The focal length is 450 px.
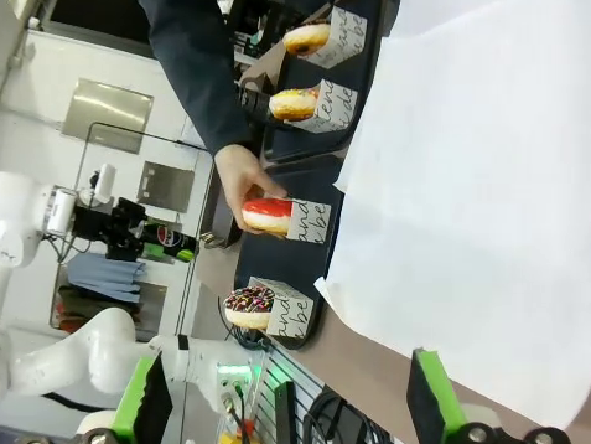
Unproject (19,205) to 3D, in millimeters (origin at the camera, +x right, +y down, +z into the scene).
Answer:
(-483, -32, 684)

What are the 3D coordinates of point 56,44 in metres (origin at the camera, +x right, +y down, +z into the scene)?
(-2.063, -1.568, 3.310)

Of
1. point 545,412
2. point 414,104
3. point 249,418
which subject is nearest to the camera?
point 545,412

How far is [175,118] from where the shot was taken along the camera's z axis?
3.712m

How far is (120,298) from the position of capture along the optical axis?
360.0 centimetres

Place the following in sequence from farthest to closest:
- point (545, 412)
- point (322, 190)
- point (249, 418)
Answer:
point (249, 418), point (322, 190), point (545, 412)

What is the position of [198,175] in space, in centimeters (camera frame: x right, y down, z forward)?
(-80.4, -39.0, 367.3)

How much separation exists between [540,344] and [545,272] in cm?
4.7

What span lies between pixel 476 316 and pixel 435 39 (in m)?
0.276

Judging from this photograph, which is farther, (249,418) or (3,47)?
(3,47)

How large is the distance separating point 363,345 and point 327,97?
0.311 meters

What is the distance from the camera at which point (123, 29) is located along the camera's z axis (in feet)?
11.531

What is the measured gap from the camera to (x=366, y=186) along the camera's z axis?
1.457 ft

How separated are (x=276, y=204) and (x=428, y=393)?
0.478 meters

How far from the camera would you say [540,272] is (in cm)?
27.0

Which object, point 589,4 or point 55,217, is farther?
point 55,217

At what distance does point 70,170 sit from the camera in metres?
3.464

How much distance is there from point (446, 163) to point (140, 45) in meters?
3.819

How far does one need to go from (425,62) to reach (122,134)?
11.804 ft

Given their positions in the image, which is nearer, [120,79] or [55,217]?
[55,217]

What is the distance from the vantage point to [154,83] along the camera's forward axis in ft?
11.912

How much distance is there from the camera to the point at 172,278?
146.91 inches

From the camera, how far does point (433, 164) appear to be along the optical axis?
389mm
